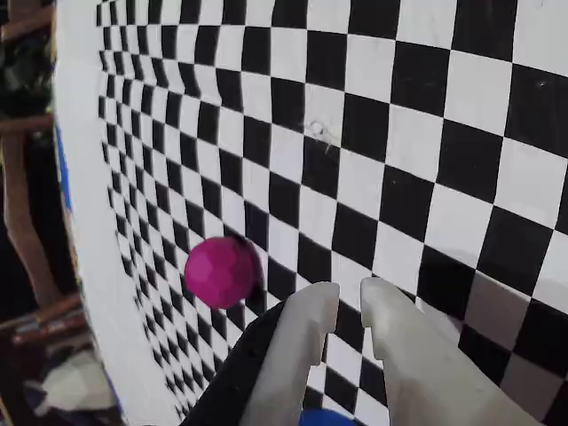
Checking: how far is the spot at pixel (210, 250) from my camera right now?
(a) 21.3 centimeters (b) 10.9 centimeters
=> a
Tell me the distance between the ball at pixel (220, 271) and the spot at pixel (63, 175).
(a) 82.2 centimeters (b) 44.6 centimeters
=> b
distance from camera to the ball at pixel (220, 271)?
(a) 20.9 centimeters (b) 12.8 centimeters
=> a
